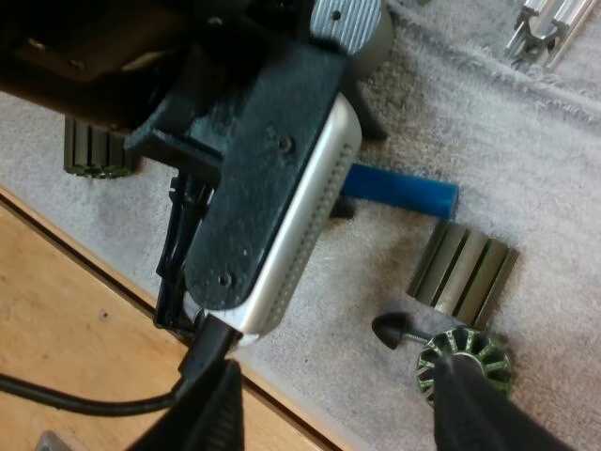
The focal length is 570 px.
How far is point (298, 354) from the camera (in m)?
0.319
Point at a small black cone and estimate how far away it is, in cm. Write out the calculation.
Pixel: (389, 326)
Edge pixels: (379, 339), (404, 314)
Size in pixels = √((404 − 379)² + (339 − 314)²) = 35 px
True size ≈ 1.8 cm
Distance = focal length × true size ÷ size in pixels = 570 × 1.8 ÷ 35 = 29.3 cm
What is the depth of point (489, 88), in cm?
29.8
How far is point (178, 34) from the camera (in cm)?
18.2
